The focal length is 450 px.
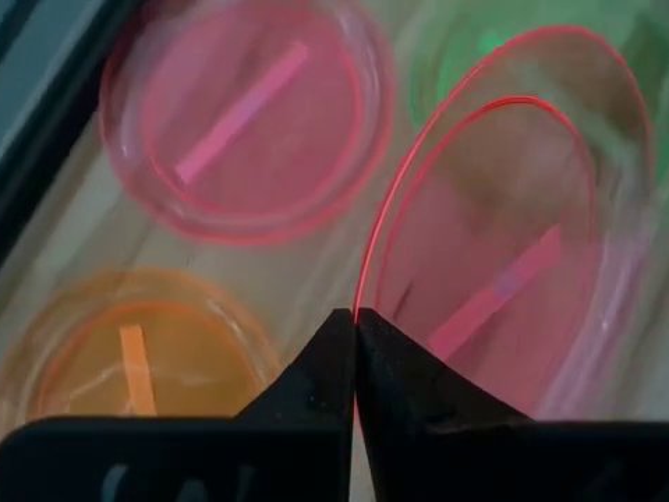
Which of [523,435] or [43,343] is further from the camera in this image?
[43,343]

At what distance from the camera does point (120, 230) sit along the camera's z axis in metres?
0.239

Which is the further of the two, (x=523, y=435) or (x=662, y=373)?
(x=662, y=373)

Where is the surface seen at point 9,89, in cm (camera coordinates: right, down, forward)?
(-18.1, -9.0, 24.3)

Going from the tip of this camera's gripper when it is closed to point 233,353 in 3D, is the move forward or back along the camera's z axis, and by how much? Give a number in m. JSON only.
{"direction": "forward", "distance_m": 0.116}

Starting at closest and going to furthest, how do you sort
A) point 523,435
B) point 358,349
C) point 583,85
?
1. point 523,435
2. point 358,349
3. point 583,85

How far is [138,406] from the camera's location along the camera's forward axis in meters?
0.223

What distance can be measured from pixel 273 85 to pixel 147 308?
0.453 feet

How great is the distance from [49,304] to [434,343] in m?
0.202

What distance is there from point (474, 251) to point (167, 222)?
6.31 inches

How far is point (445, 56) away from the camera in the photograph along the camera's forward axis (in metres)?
0.247

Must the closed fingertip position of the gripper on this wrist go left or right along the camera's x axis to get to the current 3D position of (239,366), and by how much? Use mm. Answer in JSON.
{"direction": "left", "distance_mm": 54}

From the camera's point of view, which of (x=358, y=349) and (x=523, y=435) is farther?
(x=358, y=349)

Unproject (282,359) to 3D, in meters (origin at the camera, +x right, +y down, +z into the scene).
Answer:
(-0.026, 0.054, 0.225)

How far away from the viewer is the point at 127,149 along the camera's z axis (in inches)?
9.67

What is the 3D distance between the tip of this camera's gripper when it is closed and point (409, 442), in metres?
0.047

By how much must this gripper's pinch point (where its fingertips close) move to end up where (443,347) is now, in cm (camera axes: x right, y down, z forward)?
(4.7, 2.7, 11.2)

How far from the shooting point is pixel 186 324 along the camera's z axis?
0.229 m

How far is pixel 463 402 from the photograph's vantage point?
6.3cm

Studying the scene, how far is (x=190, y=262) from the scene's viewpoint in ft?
0.770

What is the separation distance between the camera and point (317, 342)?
0.280 feet

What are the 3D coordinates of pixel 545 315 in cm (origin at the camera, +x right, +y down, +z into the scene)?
(10.3, 3.2, 22.3)

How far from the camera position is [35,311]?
0.766ft

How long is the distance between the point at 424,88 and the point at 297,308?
13.5cm

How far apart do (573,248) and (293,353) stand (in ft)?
0.488

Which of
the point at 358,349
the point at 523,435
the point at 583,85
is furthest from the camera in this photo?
the point at 583,85
